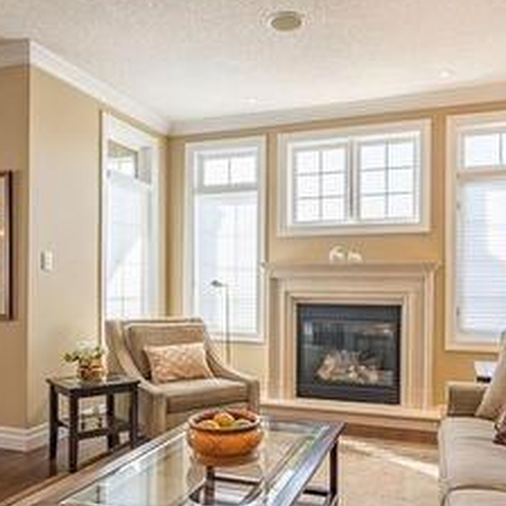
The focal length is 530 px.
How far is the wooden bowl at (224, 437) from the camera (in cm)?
200.0
